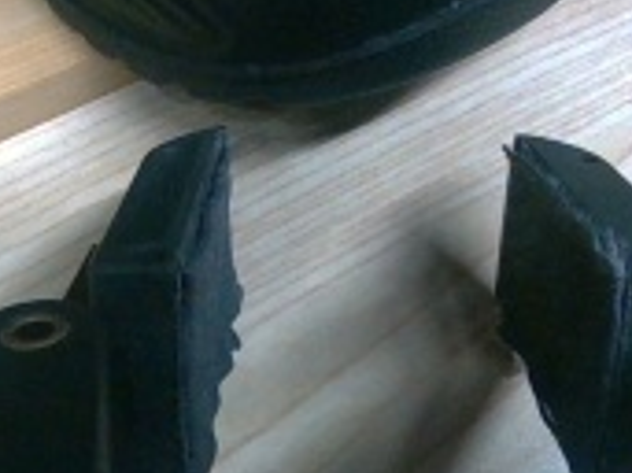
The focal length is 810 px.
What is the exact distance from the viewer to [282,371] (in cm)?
10.6

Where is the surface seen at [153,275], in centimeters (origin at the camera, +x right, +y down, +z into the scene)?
(-1.4, 0.3, 6.8)

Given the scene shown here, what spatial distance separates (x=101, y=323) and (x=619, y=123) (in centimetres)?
9.2

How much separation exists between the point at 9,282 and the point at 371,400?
0.051m

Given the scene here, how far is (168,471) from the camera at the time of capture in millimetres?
73

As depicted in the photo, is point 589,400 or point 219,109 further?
point 219,109

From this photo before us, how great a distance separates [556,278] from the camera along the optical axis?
81 mm

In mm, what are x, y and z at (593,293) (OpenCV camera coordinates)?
(25, 5, 74)

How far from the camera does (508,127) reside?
125 millimetres

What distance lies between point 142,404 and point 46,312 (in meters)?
0.012

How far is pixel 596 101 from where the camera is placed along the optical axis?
12.9cm

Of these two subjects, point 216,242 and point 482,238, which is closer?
point 216,242

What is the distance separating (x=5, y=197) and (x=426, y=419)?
0.066m

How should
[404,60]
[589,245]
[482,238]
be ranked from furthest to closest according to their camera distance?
1. [482,238]
2. [404,60]
3. [589,245]

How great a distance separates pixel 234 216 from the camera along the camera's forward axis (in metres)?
0.115

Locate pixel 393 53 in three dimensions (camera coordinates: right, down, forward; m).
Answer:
(0.009, -0.022, 0.093)

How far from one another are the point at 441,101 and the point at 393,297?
0.034m

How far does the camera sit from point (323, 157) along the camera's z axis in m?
0.120

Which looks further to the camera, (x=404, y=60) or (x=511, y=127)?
(x=511, y=127)

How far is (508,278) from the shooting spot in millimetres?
95

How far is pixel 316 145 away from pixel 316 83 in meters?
0.026

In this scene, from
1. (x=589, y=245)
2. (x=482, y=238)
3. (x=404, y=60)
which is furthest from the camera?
(x=482, y=238)

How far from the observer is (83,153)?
0.117m
